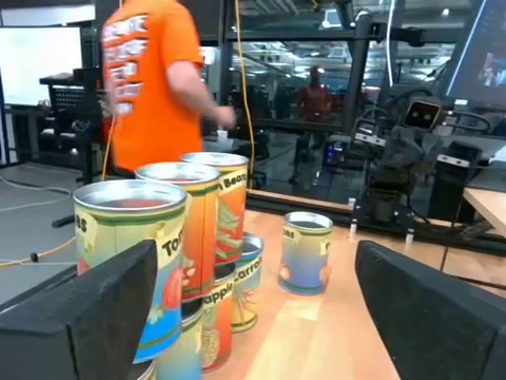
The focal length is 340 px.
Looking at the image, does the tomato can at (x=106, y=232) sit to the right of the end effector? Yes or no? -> no
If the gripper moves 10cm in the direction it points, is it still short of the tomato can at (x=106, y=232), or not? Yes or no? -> no
